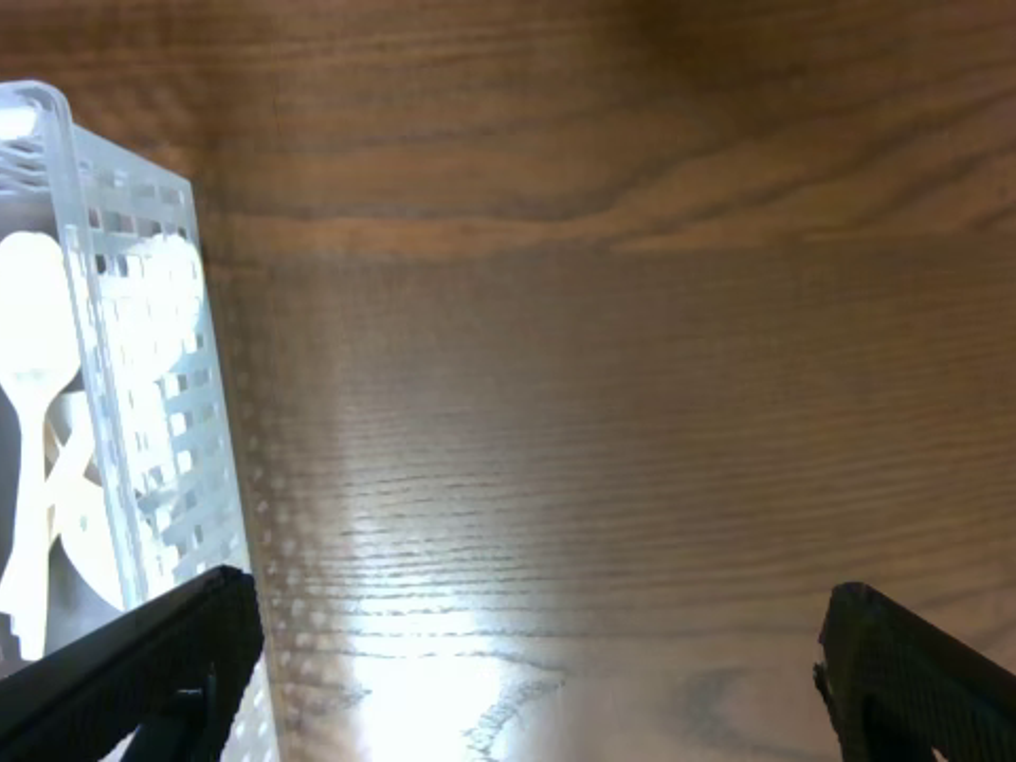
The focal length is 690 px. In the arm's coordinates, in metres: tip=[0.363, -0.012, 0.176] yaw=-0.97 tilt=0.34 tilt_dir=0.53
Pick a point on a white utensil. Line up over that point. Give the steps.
White utensil: pixel (17, 314)
Going straight down, the gripper lands at: (527, 422)
Error right in the image ≈ -0.190 m
Error up in the image ≈ 0.044 m
Image right, in the arm's axes = (cos(yaw), sin(yaw)) = (cos(-0.97), sin(-0.97)) = (0.565, -0.825)
Image up, in the arm's axes = (-sin(yaw), cos(yaw)) = (0.825, 0.565)
Move = error right · image right + error up · image up = -0.190 · (0.565, -0.825) + 0.044 · (0.825, 0.565) = (-0.071, 0.182) m
Goal = tip + move = (0.363, -0.012) + (-0.071, 0.182) = (0.292, 0.170) m
Length of the move = √((-0.071)² + 0.182²) = 0.195 m
Lined up before moving (within 0.02 m)? 0.195 ≥ 0.02, so no
